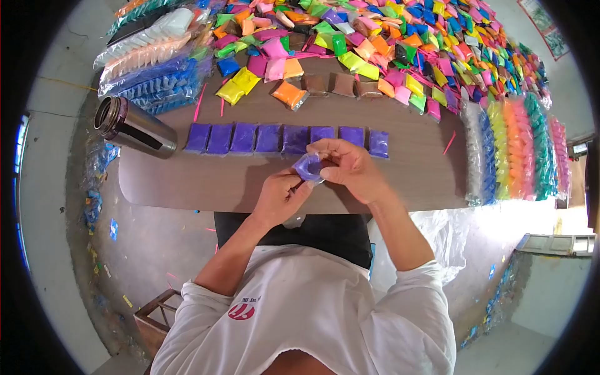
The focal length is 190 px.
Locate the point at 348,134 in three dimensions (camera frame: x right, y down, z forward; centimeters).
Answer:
(8.2, -10.7, 39.1)

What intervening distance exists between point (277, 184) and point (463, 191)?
51.8 cm

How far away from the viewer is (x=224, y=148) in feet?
1.227

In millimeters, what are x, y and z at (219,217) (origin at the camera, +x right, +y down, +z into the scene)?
(-245, 90, 477)

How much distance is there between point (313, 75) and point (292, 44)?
128 millimetres

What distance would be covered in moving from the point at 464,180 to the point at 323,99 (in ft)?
1.532

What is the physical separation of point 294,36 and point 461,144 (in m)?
0.582

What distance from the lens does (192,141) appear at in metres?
0.365

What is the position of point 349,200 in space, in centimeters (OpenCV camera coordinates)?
(8.1, 3.2, 38.9)

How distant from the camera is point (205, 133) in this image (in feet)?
1.209

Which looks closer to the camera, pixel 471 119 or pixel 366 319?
pixel 366 319

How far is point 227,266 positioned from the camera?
0.306m

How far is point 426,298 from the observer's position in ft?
0.737

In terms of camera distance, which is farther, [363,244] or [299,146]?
[363,244]

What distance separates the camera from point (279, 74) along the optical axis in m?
0.380

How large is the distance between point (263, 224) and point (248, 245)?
50mm

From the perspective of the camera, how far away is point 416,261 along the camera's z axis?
1.023 feet

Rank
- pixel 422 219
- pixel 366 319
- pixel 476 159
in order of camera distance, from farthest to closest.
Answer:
pixel 422 219 → pixel 476 159 → pixel 366 319

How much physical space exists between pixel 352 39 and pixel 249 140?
0.380 meters

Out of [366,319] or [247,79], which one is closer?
[366,319]

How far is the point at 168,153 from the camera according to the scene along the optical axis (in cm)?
35.4

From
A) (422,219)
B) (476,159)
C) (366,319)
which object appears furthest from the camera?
(422,219)

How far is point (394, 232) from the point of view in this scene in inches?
12.33
